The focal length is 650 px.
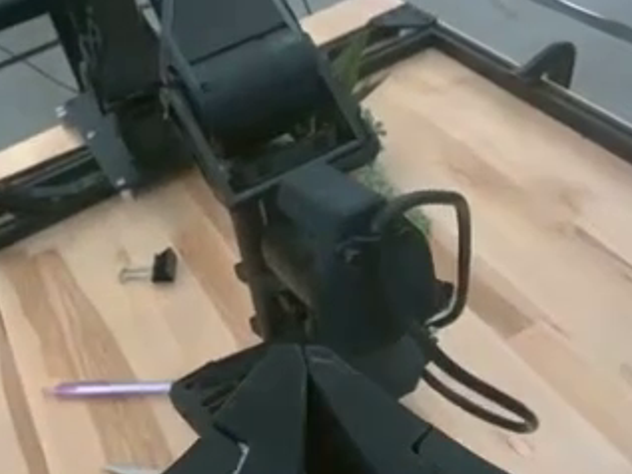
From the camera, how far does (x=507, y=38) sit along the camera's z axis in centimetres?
245.1

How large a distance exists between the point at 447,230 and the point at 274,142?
32.3cm

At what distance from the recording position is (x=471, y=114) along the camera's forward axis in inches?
28.48

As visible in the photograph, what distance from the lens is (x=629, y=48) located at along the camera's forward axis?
232.1 cm

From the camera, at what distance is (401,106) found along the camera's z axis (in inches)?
29.44

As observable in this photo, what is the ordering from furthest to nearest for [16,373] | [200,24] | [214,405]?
[16,373] → [214,405] → [200,24]

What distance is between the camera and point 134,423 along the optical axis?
496mm

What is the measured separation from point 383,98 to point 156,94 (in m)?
0.261

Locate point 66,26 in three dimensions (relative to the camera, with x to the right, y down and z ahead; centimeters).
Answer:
(-44.5, -37.5, 111.8)

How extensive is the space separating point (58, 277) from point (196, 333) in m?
0.170

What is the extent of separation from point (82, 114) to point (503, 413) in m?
0.575

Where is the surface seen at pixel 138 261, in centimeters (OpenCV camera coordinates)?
(-17.5, 2.5, 62.1)

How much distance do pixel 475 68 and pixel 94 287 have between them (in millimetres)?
497

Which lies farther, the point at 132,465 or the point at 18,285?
the point at 18,285

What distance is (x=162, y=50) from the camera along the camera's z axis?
30.7cm

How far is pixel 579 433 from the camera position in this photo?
46.4cm

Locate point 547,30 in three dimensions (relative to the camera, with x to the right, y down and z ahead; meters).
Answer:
(0.820, -0.740, 2.462)

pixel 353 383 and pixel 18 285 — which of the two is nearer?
pixel 353 383

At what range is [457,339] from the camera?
525mm

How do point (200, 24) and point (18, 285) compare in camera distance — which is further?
point (18, 285)

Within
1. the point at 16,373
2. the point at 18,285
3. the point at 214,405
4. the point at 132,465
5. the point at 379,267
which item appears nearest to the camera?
the point at 379,267

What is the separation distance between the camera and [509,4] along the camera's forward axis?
8.601ft

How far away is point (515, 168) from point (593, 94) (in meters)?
1.699
